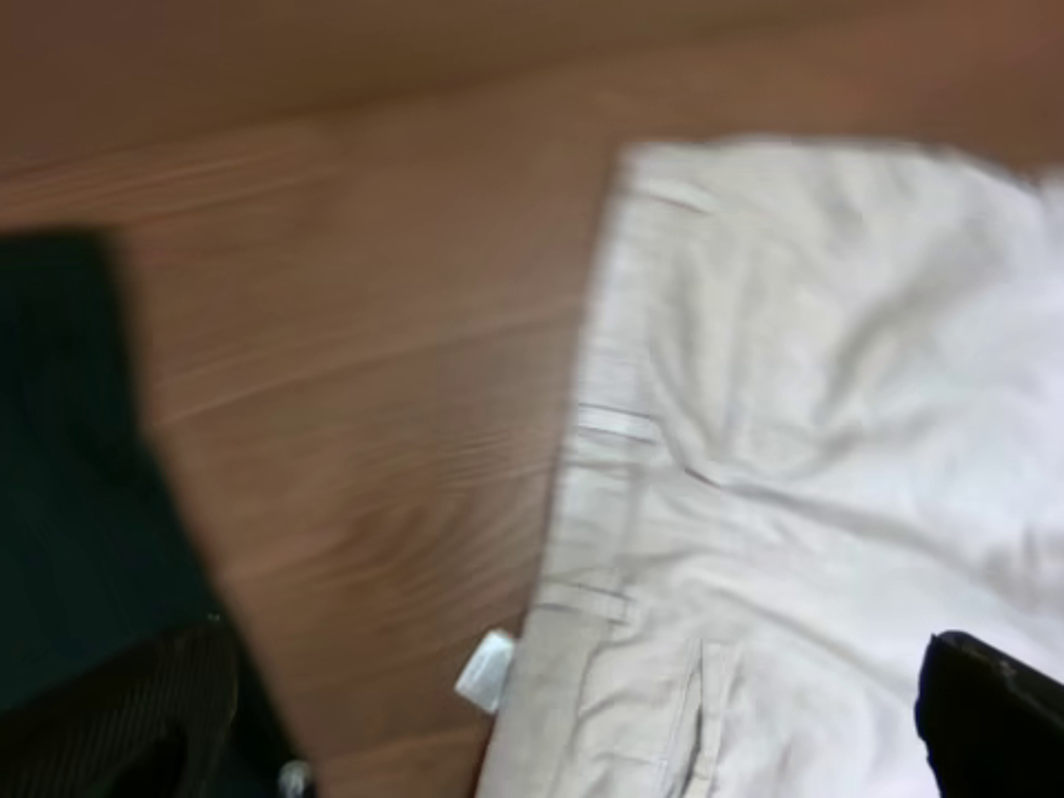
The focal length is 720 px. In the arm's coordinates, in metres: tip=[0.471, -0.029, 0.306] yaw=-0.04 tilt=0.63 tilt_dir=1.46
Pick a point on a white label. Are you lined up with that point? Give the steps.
White label: at (486, 668)
Spot straight below the gripper: (547, 556)
Error right in the picture ≈ -0.033 m
Error up in the picture ≈ -0.061 m
Picture right, in the arm's axes = (cos(yaw), sin(yaw)) = (cos(-0.04), sin(-0.04)) = (0.999, -0.040)
Picture up, in the arm's axes = (-sin(yaw), cos(yaw)) = (0.040, 0.999)
Move = error right × picture right + error up × picture up = -0.033 × (0.999, -0.040) + (-0.061) × (0.040, 0.999) = (-0.035, -0.060) m
Target = tip + move = (0.471, -0.029) + (-0.035, -0.060) = (0.436, -0.089) m
Length of the move = √((-0.035)² + (-0.060)²) = 0.069 m
Lined up (within 0.02 m)? 0.069 ≥ 0.02, so no
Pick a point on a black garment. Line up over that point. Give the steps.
Black garment: at (38, 573)
Spot straight below the gripper: (547, 556)
Error right in the picture ≈ -0.266 m
Error up in the picture ≈ -0.012 m
Picture right, in the arm's axes = (cos(yaw), sin(yaw)) = (cos(-0.04), sin(-0.04)) = (0.999, -0.040)
Picture up, in the arm's axes = (-sin(yaw), cos(yaw)) = (0.040, 0.999)
Move = error right × picture right + error up × picture up = -0.266 × (0.999, -0.040) + (-0.012) × (0.040, 0.999) = (-0.266, -0.001) m
Target = tip + move = (0.471, -0.029) + (-0.266, -0.001) = (0.205, -0.030) m
Length of the move = √((-0.266)² + (-0.001)²) = 0.266 m
Lined up before moving (within 0.02 m)? 0.266 ≥ 0.02, so no
